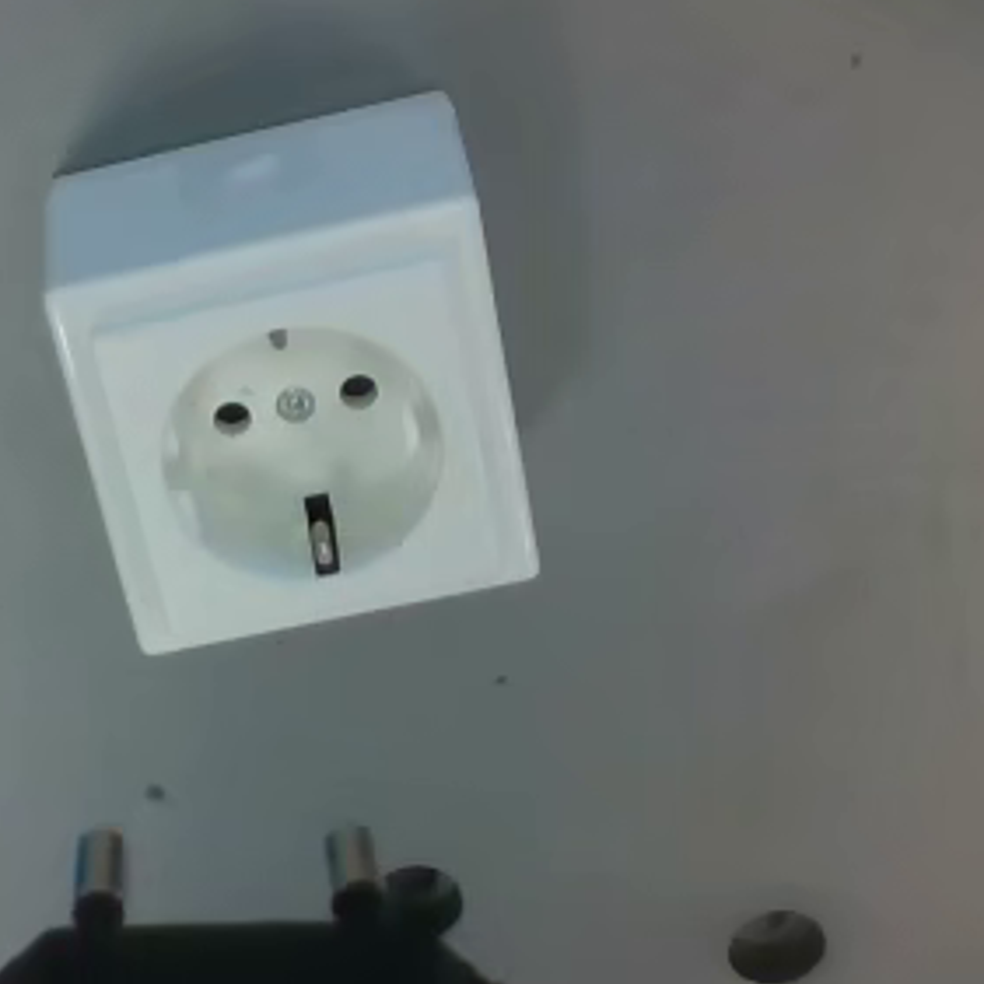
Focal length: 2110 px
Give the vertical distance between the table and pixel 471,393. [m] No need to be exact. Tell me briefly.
Pixel 471,393 is 0.05 meters above the table.
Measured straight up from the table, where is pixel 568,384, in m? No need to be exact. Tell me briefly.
Measured up from the table, pixel 568,384 is at 0.00 meters.
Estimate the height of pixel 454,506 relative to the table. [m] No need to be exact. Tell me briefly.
Relative to the table, the height of pixel 454,506 is 0.05 meters.
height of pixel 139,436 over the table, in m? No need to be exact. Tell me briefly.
Pixel 139,436 is 0.05 meters above the table.
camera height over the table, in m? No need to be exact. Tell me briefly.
The lens's height over the table is 0.32 meters.
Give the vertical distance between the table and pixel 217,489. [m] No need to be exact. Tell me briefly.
Measured up from the table, pixel 217,489 is at 0.04 meters.
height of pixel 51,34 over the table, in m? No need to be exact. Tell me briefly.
Pixel 51,34 is 0.00 meters above the table.
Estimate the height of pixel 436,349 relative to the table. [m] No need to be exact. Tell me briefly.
Measured up from the table, pixel 436,349 is at 0.05 meters.
